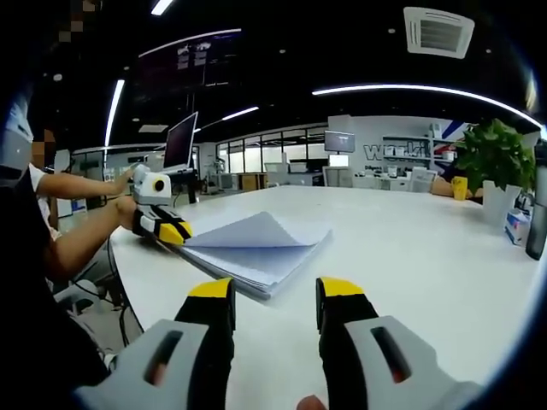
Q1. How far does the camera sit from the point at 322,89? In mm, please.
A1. It's roughly 3103 mm from the lens.

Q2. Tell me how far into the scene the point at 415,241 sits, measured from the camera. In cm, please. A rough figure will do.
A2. 26 cm or so.

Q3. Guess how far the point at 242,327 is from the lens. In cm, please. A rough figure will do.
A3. I'd estimate 13 cm.

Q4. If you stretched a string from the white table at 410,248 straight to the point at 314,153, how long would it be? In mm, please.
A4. They're about 5448 mm apart.

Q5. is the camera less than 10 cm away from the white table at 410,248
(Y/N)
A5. N

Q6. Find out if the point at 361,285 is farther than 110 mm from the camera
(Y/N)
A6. Y

